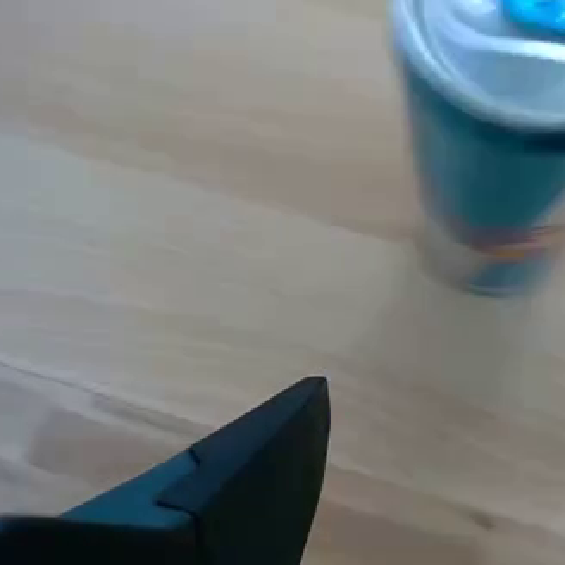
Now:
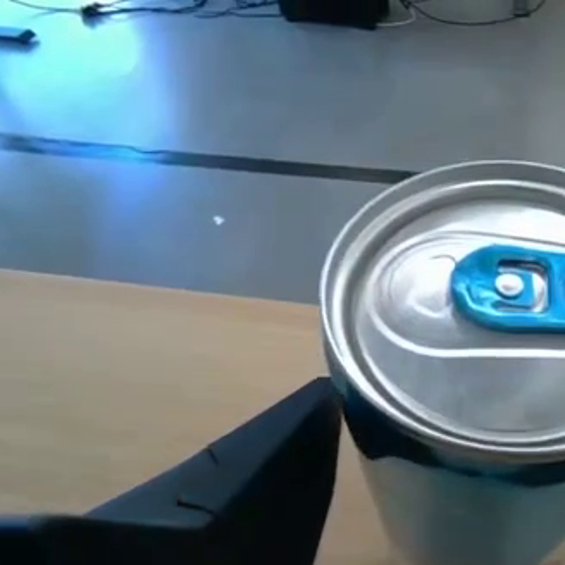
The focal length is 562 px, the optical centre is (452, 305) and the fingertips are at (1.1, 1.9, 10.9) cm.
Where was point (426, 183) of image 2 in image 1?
out of view
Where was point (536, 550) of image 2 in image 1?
[537, 209]
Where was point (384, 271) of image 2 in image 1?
out of view
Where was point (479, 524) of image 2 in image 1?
[494, 184]
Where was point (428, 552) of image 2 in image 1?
[451, 204]
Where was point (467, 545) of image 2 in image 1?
[478, 205]
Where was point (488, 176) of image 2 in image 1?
out of view
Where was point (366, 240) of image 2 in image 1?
out of view
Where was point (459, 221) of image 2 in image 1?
out of view
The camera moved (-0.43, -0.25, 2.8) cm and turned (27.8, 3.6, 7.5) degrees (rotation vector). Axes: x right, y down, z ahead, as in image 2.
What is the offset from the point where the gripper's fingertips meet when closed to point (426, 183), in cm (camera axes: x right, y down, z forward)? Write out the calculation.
In image 1: out of view, so can't triangulate
Estimated depth ≈ 9.9 cm
Right of the camera = (x - centre x) · depth / focal length = (426 - 452) · 9.9 / 562 = -0.5 cm
Down from the camera = (y - centre y) · depth / focal length = (183 - 305) · 9.9 / 562 = -2.1 cm
From the fingertips = (right, down, depth) - fingertips = (-0.5, -2.1, 9.9) - (1.1, 1.9, 10.9) = (-1.6, -4.0, -1.0) cm
Between the fingers? no
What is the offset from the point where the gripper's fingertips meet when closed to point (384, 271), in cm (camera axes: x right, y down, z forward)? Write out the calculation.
In image 1: out of view, so can't triangulate
Estimated depth ≈ 9.1 cm
Right of the camera = (x - centre x) · depth / focal length = (384 - 452) · 9.1 / 562 = -1.1 cm
Down from the camera = (y - centre y) · depth / focal length = (271 - 305) · 9.1 / 562 = -0.6 cm
From the fingertips = (right, down, depth) - fingertips = (-1.1, -0.6, 9.1) - (1.1, 1.9, 10.9) = (-2.2, -2.5, -1.8) cm
Between the fingers? no
